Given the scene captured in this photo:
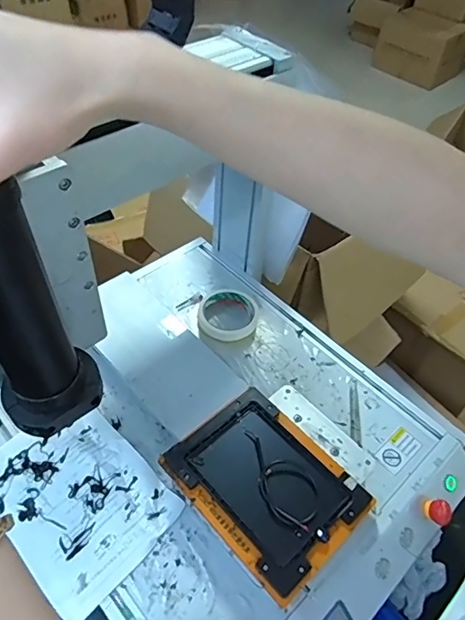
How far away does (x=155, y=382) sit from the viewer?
25.56 inches

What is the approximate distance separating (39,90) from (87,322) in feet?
0.892

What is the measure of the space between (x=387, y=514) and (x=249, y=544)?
186 mm

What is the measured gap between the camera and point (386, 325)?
4.407ft

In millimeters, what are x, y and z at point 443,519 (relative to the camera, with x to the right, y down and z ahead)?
(262, 260, 594)

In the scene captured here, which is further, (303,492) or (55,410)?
(303,492)

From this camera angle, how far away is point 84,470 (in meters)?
0.578

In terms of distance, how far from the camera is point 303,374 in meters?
0.704

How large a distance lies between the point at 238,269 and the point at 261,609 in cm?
51.7

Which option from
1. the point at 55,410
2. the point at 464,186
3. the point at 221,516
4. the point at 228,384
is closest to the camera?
the point at 464,186

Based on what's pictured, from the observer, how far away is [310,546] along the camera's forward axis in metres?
0.491

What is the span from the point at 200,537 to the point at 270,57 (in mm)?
569

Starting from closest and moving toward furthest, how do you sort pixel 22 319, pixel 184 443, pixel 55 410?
pixel 22 319, pixel 55 410, pixel 184 443

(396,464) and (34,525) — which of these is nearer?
(34,525)

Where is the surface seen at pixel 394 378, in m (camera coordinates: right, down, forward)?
(0.532, 0.225, 1.574)

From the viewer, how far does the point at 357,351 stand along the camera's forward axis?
140.7 centimetres

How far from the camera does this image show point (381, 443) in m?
0.639

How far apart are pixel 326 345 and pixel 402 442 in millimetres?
180

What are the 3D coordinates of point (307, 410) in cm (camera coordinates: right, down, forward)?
(9.6, 13.0, 61.6)

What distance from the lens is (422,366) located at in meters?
1.525

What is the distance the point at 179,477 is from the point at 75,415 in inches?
7.12

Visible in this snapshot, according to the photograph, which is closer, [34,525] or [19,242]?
[19,242]

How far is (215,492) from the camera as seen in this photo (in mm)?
519
